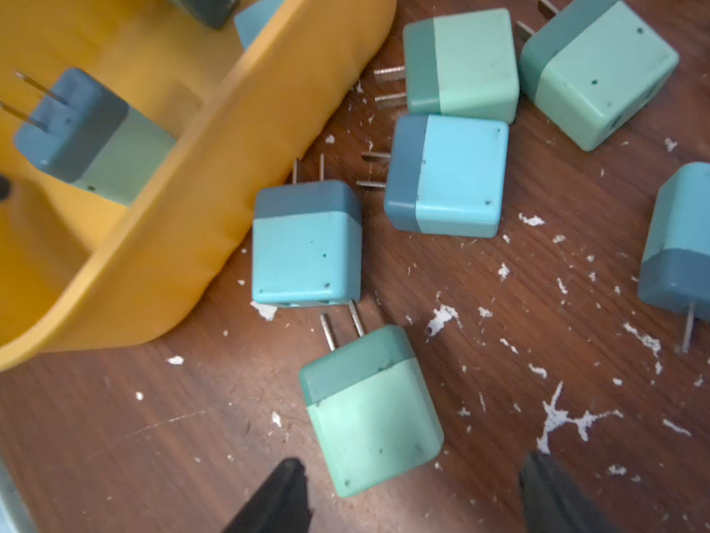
Does the mint plug at (372, 410) appear on the right-hand side relative to the gripper? (yes/no) no
Please estimate how far the mint plug at (372, 410) lies ahead of the gripper tips along its pointing axis. Answer in centimetres. 3.8 centimetres
